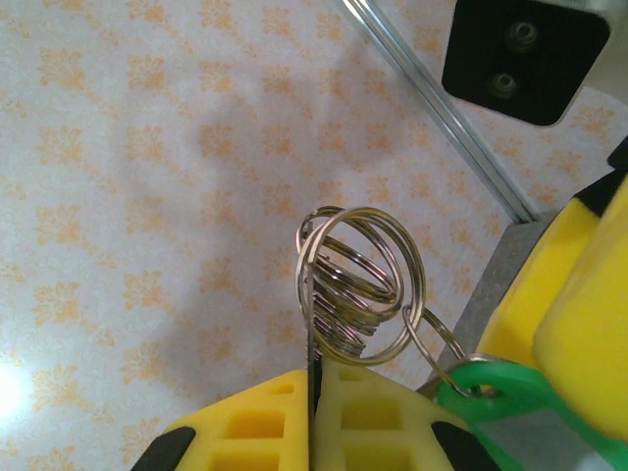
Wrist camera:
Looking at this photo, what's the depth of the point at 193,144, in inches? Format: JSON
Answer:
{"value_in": 20.9}
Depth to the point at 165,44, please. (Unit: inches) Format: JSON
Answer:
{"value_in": 20.5}
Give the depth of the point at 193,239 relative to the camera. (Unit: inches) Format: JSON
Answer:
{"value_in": 20.6}
